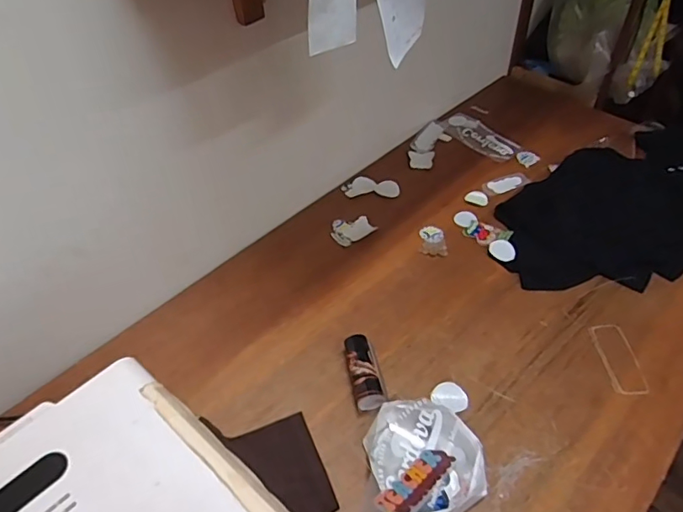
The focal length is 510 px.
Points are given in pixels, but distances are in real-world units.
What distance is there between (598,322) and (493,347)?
23.1 cm

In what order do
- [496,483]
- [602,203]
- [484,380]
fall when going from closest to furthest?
[496,483] < [484,380] < [602,203]

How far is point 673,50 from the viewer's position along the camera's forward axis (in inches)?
81.30

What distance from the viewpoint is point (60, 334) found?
3.230 ft

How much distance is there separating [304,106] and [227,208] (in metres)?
0.28

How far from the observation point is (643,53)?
4.637 feet

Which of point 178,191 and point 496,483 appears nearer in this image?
point 496,483

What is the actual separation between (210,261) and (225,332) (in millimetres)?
189

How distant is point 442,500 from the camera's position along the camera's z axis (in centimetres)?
75.9

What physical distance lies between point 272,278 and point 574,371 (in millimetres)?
638

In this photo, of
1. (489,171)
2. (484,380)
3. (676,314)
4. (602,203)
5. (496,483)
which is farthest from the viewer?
(489,171)

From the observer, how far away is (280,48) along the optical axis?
993 mm

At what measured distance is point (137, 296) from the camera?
105.5 centimetres

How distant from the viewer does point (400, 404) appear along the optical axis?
2.766ft

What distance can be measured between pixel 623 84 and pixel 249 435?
140.6 centimetres

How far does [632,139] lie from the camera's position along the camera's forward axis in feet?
4.60

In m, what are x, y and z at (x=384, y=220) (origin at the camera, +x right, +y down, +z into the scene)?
(0.103, -0.082, 1.215)

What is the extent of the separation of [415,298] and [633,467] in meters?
0.48

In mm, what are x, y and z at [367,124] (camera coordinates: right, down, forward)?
(66, -323, 1271)

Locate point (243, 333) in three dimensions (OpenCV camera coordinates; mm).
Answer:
(-196, 156, 1030)

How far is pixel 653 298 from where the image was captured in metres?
1.06

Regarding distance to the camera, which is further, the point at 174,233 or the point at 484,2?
the point at 484,2

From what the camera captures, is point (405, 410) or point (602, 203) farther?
point (602, 203)
